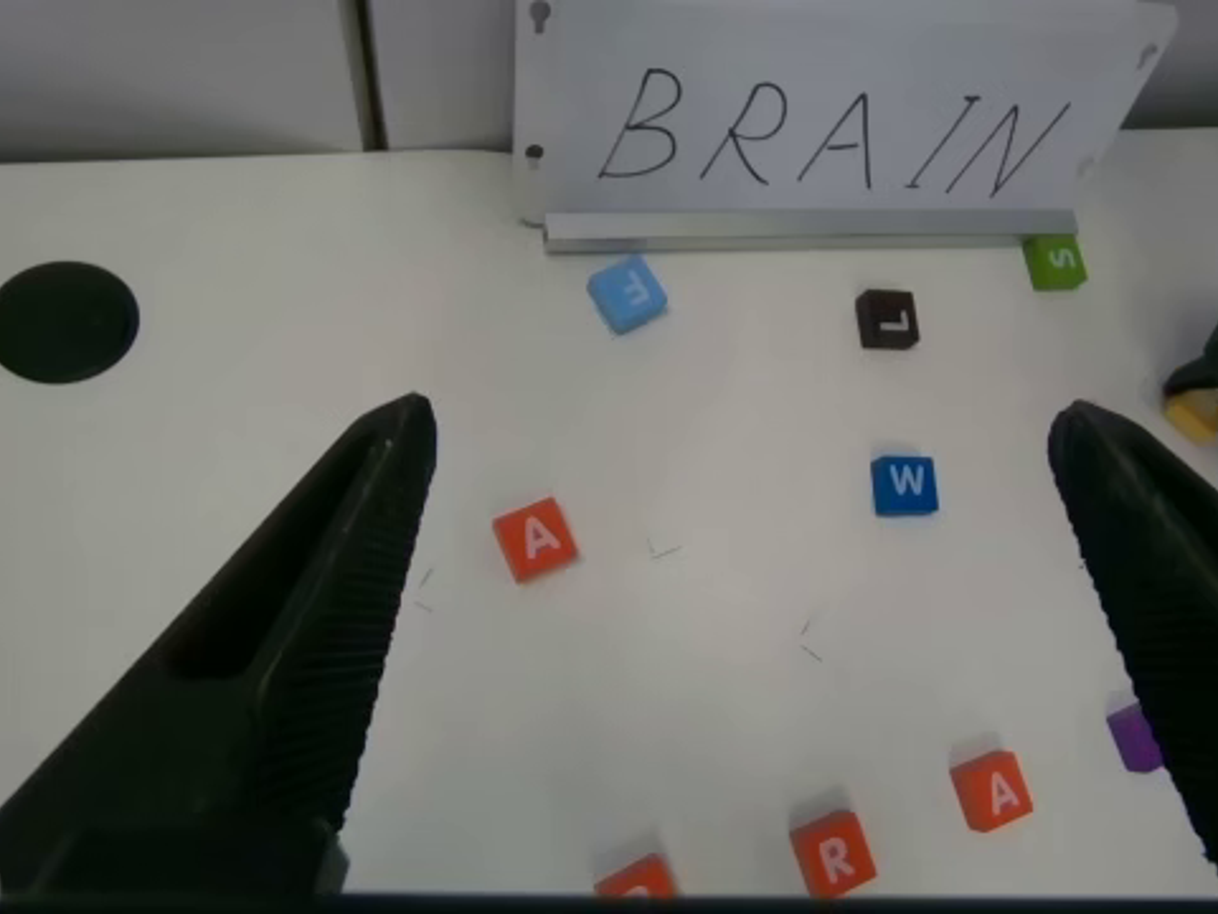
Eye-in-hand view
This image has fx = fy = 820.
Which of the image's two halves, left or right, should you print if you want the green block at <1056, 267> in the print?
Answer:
right
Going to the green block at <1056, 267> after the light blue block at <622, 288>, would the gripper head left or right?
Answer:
right
